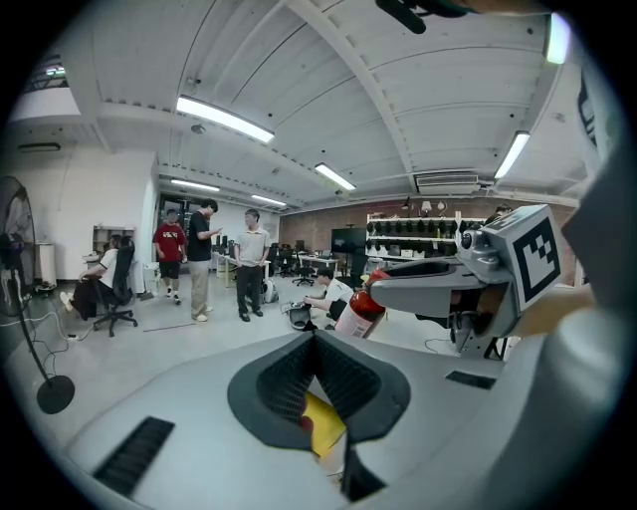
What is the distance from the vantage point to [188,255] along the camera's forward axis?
64.55 inches

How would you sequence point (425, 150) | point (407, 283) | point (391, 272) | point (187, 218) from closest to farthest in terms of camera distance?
point (407, 283) → point (391, 272) → point (425, 150) → point (187, 218)

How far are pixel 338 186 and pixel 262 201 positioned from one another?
279.9 centimetres

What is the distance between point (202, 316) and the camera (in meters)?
1.769

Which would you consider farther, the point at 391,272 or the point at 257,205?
the point at 257,205

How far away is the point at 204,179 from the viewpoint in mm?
3158

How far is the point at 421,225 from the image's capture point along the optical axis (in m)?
2.804

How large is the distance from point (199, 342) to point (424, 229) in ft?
13.834

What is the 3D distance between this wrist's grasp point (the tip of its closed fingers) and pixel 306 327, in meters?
2.031

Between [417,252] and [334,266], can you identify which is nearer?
[417,252]

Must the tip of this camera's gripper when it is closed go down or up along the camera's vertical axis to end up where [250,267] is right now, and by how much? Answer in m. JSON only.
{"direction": "down", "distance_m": 0.139}

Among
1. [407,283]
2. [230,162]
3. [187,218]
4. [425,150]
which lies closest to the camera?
[407,283]

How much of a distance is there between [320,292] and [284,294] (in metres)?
0.921

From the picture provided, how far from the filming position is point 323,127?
1.826 m

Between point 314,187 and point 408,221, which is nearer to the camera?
point 408,221

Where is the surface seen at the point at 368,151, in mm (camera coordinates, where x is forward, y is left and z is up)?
(2357, -910, 1872)

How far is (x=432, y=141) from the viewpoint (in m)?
1.730

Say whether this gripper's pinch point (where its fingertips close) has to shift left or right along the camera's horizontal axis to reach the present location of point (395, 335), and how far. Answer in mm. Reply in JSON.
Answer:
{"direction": "right", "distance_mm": 1049}

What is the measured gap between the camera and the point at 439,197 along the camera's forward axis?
120.79 inches

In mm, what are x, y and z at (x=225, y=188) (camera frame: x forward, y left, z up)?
(4068, 2943, 2068)

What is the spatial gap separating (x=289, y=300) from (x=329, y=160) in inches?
118.88

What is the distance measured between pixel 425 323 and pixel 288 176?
14.184 feet

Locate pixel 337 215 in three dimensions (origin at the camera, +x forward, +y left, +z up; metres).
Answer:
(4.777, -0.619, 1.260)

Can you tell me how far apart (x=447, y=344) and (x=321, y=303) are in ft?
6.002

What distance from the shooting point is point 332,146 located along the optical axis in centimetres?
231.8

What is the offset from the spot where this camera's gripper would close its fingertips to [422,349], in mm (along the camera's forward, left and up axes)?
(1338, -1265, -1115)

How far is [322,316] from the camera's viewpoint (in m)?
2.421
